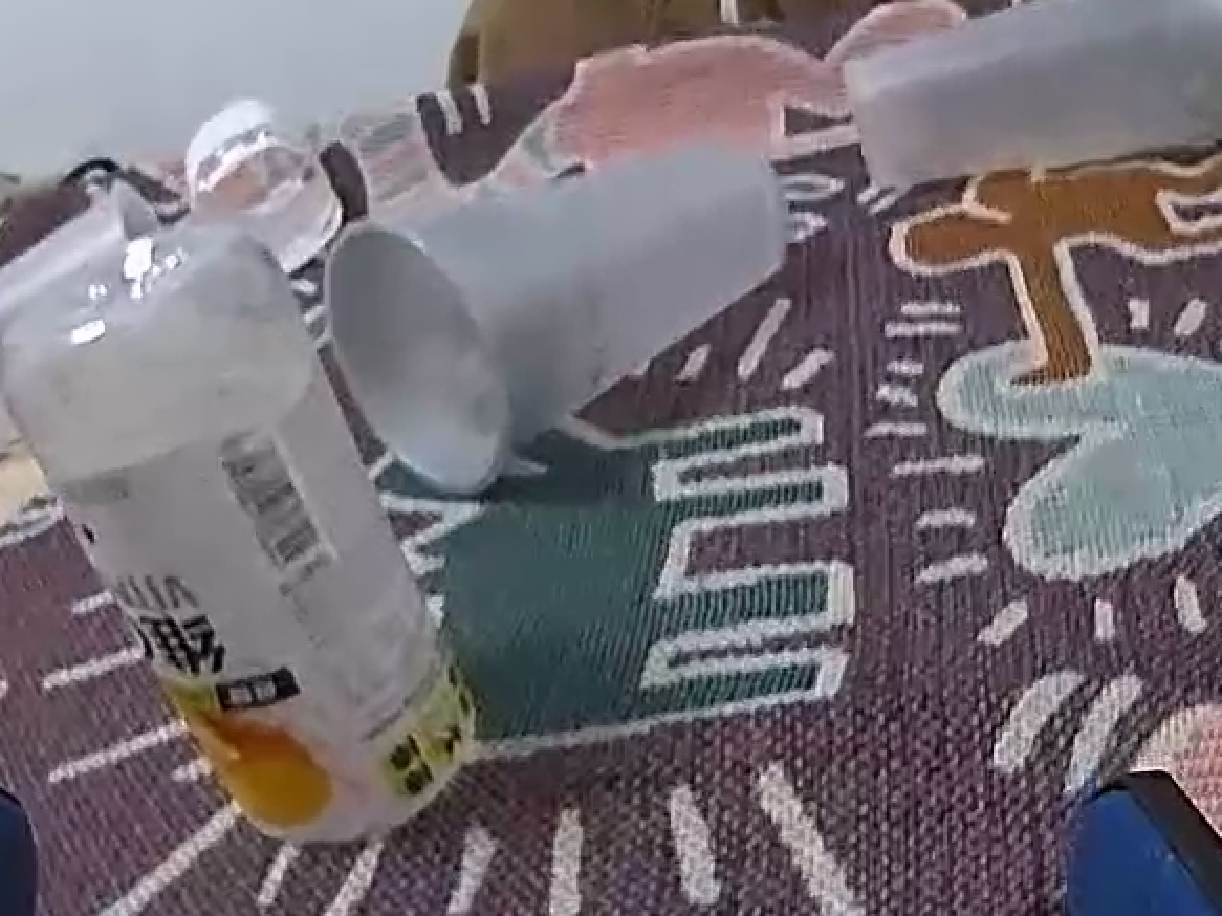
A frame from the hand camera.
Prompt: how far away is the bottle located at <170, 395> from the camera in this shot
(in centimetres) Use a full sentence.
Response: The estimated depth of the bottle located at <170, 395> from the camera is 22.8 centimetres.

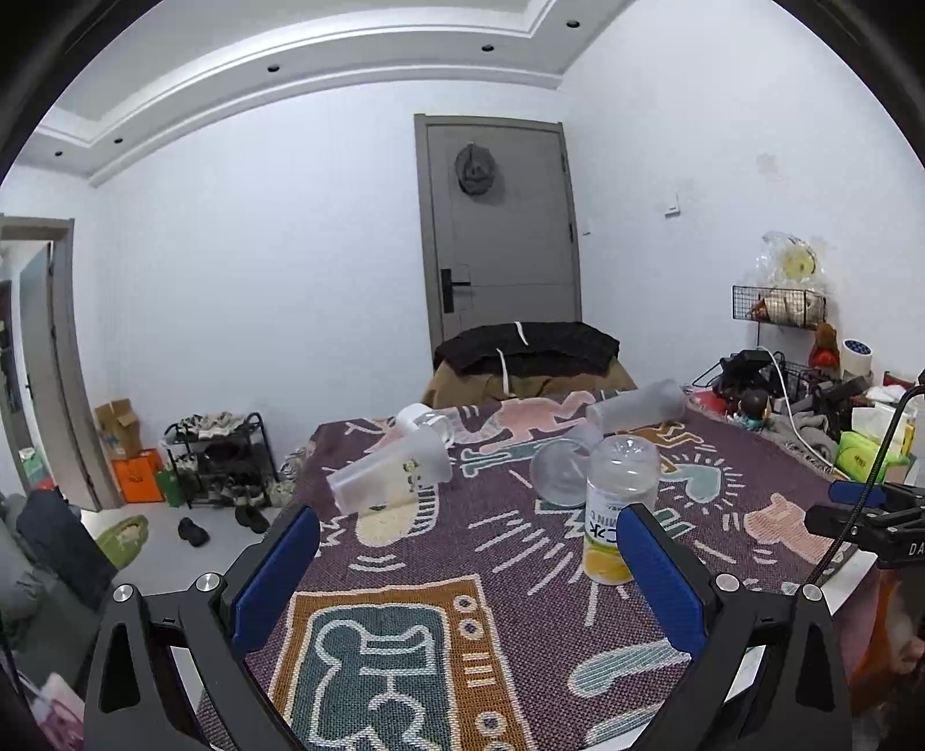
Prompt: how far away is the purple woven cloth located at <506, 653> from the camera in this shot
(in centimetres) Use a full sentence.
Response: The estimated depth of the purple woven cloth located at <506, 653> from the camera is 22.2 centimetres.

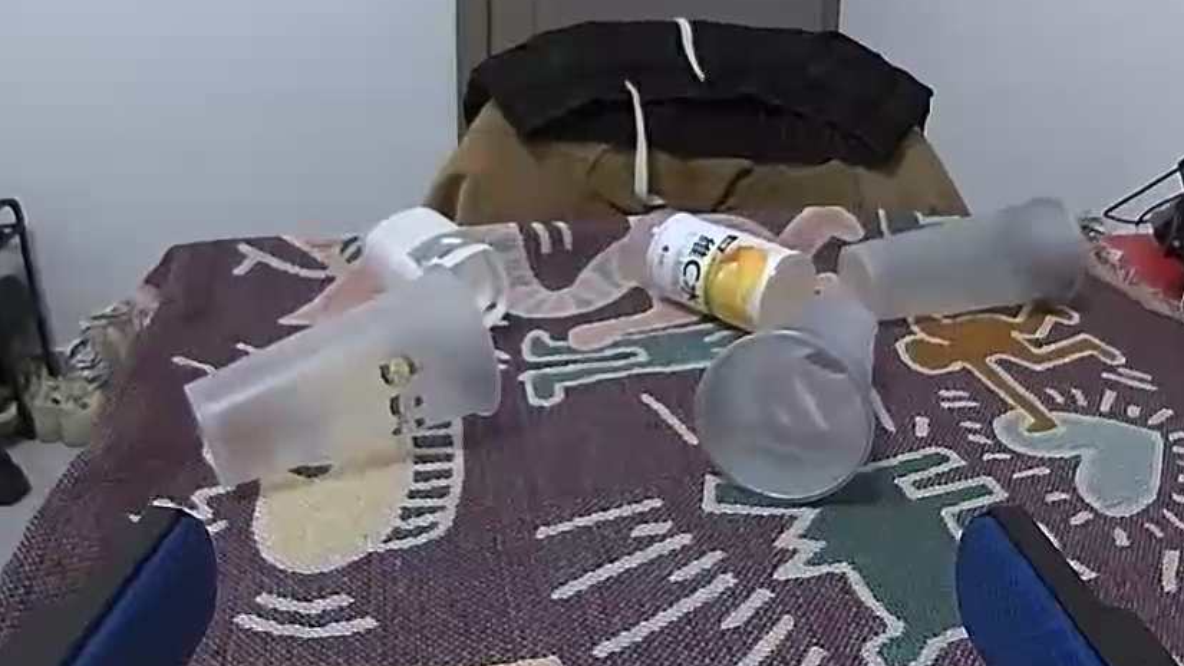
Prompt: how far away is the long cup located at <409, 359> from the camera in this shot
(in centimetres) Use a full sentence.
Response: The estimated depth of the long cup located at <409, 359> from the camera is 43.1 centimetres.

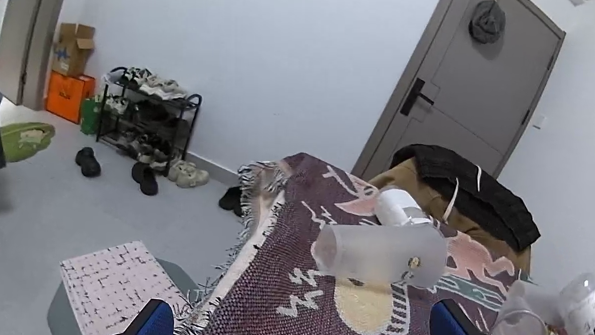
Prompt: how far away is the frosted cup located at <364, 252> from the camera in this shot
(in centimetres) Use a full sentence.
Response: The estimated depth of the frosted cup located at <364, 252> from the camera is 32.8 centimetres.

